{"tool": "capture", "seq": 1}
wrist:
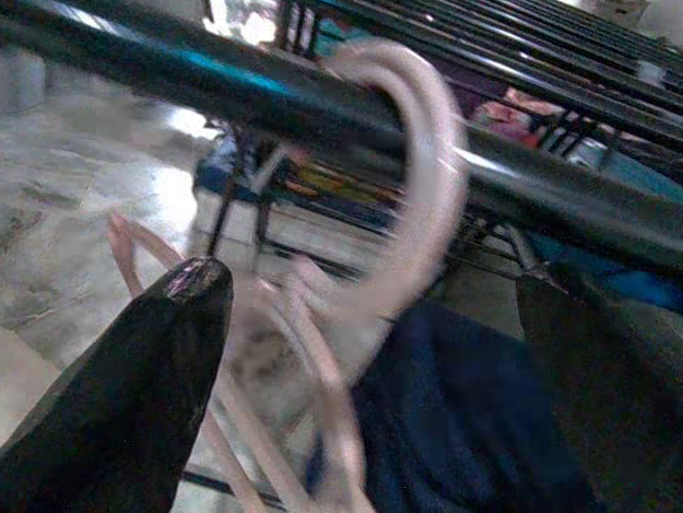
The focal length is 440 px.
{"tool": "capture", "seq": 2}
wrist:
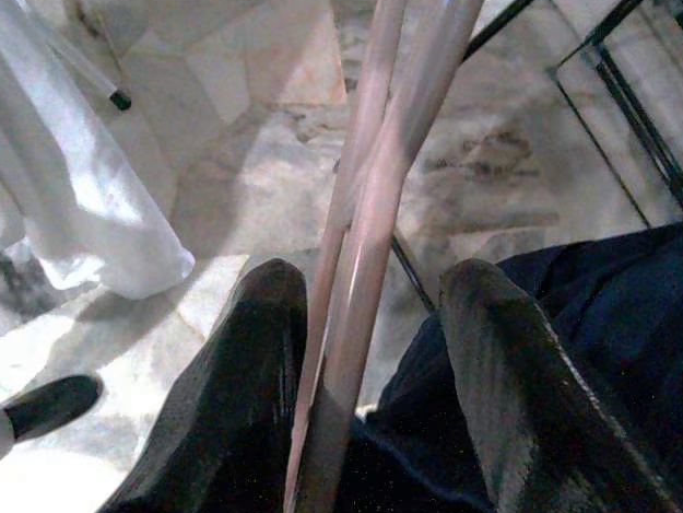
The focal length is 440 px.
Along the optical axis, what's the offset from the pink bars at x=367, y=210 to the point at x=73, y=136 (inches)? 11.3 inches
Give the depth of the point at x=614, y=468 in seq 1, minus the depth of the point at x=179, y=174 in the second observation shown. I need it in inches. -27.0 inches
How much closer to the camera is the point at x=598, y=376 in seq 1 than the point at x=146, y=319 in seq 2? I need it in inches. 24.6 inches
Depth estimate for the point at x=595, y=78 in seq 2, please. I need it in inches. 39.2 inches
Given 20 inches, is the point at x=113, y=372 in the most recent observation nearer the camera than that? no
